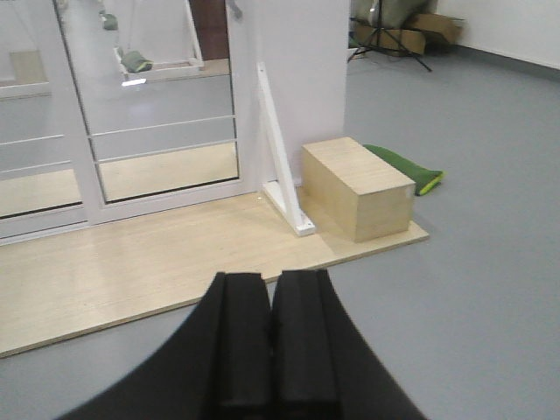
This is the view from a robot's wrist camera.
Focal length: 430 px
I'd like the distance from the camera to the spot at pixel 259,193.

1.95 m

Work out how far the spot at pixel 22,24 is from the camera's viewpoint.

1.40 m

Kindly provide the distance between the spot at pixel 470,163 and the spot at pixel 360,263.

1.04 m

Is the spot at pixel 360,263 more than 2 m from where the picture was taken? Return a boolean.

False

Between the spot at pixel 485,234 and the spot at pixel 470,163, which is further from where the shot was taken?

The spot at pixel 470,163

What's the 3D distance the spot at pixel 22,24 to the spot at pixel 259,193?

1.08 m

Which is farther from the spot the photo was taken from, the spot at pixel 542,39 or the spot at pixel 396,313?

The spot at pixel 542,39

